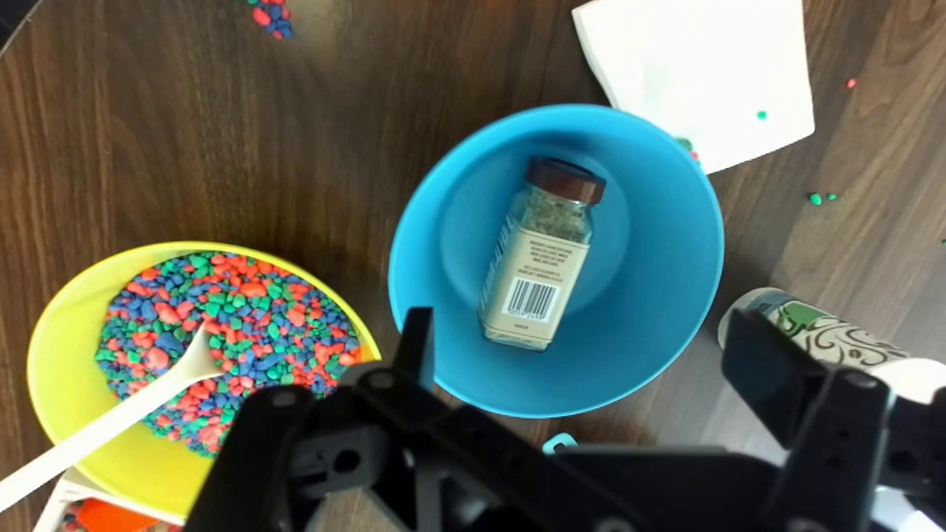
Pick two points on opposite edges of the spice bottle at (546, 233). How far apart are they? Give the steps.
True span ≈ 10.7 cm
Endpoints: (511, 346), (568, 165)
Span in the image = √((568 - 511)² + (346 - 165)²) = 190 px
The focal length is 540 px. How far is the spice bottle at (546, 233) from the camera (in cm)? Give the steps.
Distance = focal length · true span / span in the image = 540 · 10.7 / 190 = 30.4 cm
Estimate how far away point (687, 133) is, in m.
0.316
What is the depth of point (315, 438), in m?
0.106
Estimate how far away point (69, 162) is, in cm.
29.2
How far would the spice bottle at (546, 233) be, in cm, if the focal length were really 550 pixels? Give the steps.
Distance = focal length · true span / span in the image = 550 · 10.7 / 190 = 31.0 cm
